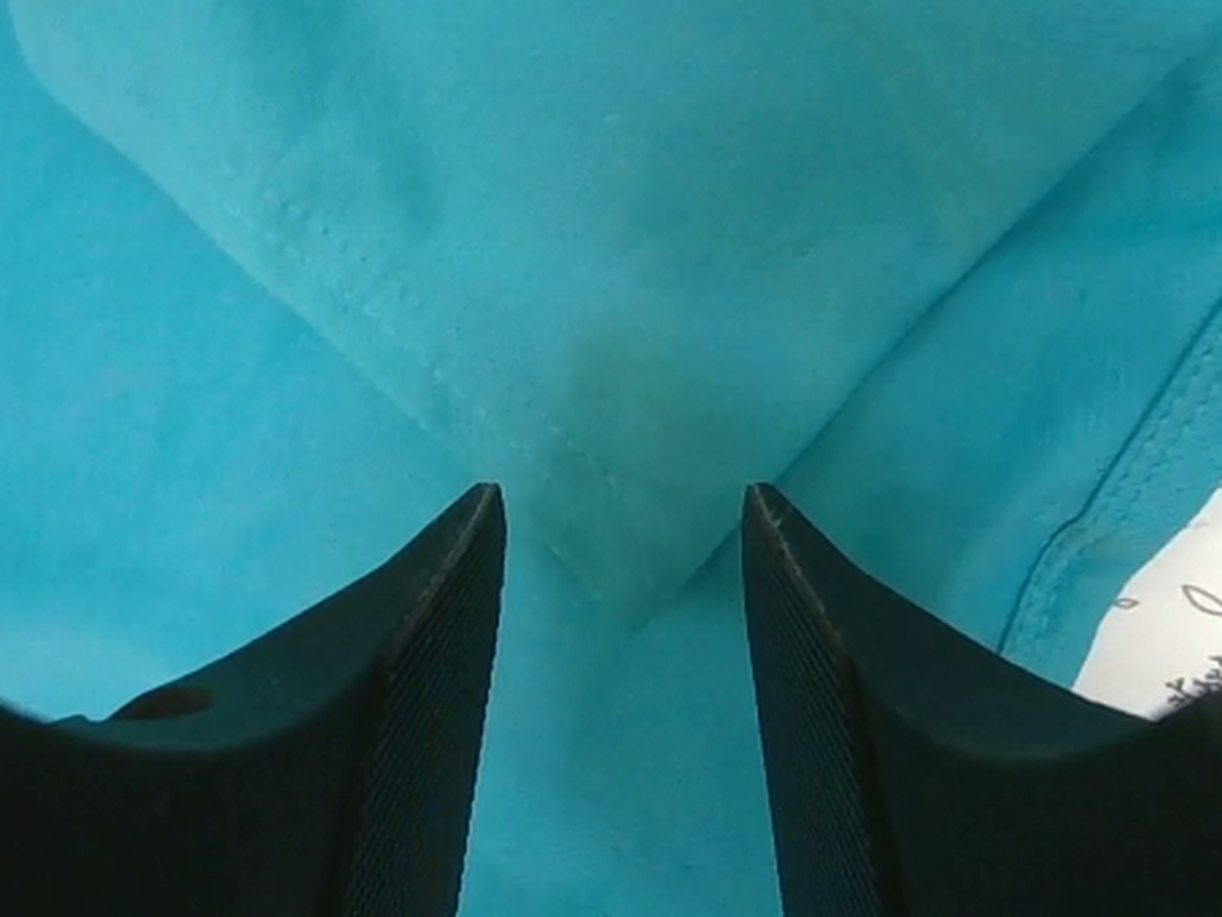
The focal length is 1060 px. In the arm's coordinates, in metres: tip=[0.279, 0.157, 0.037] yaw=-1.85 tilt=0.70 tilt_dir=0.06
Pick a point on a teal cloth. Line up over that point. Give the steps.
Teal cloth: pixel (888, 114)
Going straight down, the gripper lands at: (658, 462)
Offset right in the picture ≈ 0.033 m
Offset up in the picture ≈ 0.054 m
Picture right, in the arm's axes = (cos(yaw), sin(yaw)) = (cos(-1.85), sin(-1.85)) = (-0.276, -0.961)
Picture up, in the arm's axes = (-sin(yaw), cos(yaw)) = (0.961, -0.276)
Move = offset right × picture right + offset up × picture up = 0.033 × (-0.276, -0.961) + 0.054 × (0.961, -0.276) = (0.043, -0.047) m
New position = tip + move = (0.279, 0.157) + (0.043, -0.047) = (0.322, 0.110) m
Length of the move = √(0.043² + (-0.047)²) = 0.064 m
Lined up already (within 0.02 m)? 0.064 ≥ 0.02, so no
